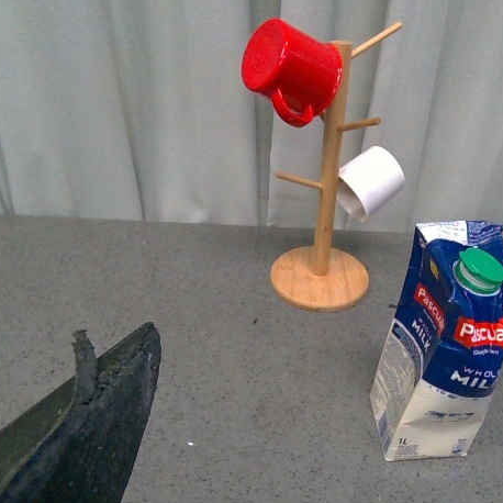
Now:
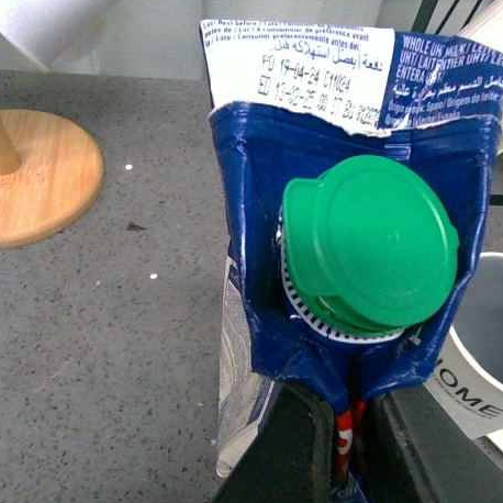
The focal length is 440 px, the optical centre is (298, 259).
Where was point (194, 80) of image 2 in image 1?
[402, 233]
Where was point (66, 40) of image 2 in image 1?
[379, 208]
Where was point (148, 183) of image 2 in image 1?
[393, 285]
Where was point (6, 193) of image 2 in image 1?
[325, 285]
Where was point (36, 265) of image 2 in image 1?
[346, 320]
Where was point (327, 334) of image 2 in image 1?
moved
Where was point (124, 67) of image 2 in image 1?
[363, 225]
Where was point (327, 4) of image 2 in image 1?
[488, 188]
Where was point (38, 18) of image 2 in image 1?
[376, 199]
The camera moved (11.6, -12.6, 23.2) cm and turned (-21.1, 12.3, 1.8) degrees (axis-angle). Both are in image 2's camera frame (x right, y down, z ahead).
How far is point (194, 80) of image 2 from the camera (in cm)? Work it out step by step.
Same point in image 1: (402, 233)
Lens distortion: small
Corrected for the turn = (402, 233) rotated by (21.1, -12.3, -1.8) degrees = (306, 59)
Parallax in x = 306 - 194 = 112 px
Pixels from centre = 306 - 298 = 8 px
Depth = (focal length * move right - pixels from centre * move ahead) / parallax = (440 * 11.6 - 8 * 23.2) / 112 = (5104 - 185.6) / 112 = 4918.4 / 112 = 43.9 cm
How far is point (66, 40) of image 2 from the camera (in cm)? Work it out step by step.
Same point in image 1: (379, 208)
Lens distortion: small
Corrected for the turn = (379, 208) rotated by (21.1, -12.3, -1.8) degrees = (282, 28)
Parallax in x = 282 - 66 = 216 px
Pixels from centre = 282 - 298 = -16 px
Depth = (focal length * move right - pixels from centre * move ahead) / parallax = (440 * 11.6 - (-16) * 23.2) / 216 = (5104 - (-371.2)) / 216 = 5475.2 / 216 = 25.3 cm
